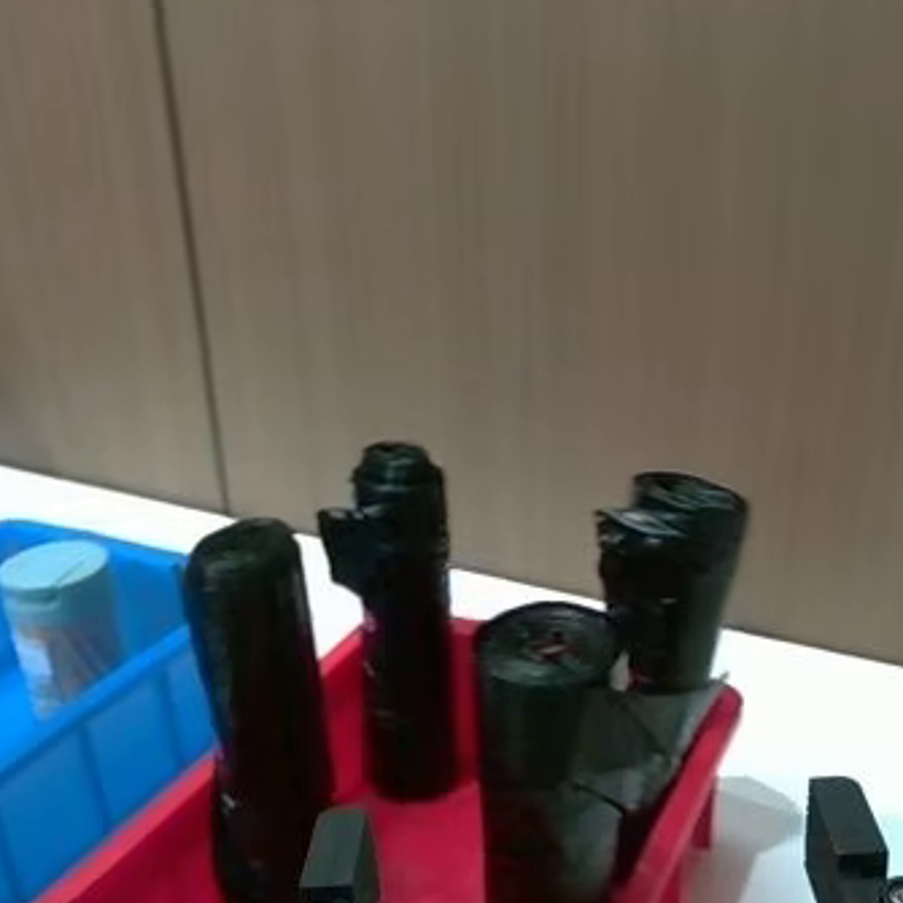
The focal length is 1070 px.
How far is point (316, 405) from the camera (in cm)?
67.8
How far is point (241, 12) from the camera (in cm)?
59.7
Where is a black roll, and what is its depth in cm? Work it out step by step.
Location: (243, 597)
Edges: (217, 729), (322, 718)
Size in pixels = √((322 − 217)² + (729 − 718)²) = 106 px
True size ≈ 3.5 cm
Distance = focal length × true size / size in pixels = 1070 × 3.5 / 106 = 35.3 cm
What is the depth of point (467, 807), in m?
0.471
